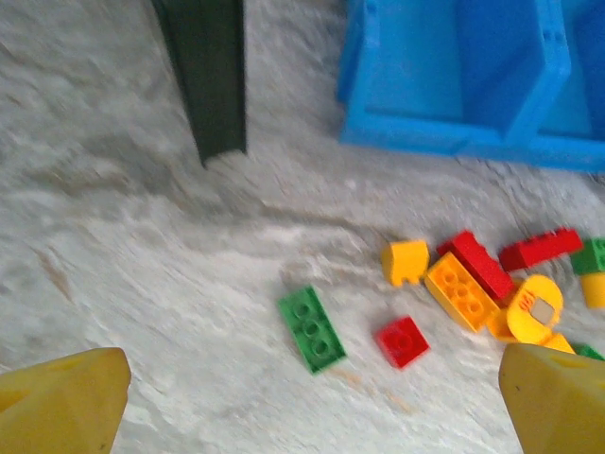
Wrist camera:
**Question:** Supposing the image were spun a quarter turn twice, would the green brick at [312, 328] lie to the left or right of the small red brick at [403, 340]?
**Answer:** Right

**Question:** If the image were flipped horizontally, which would be further left, the small red brick at [403, 340] or the green brick at [312, 328]?
**Answer:** The small red brick

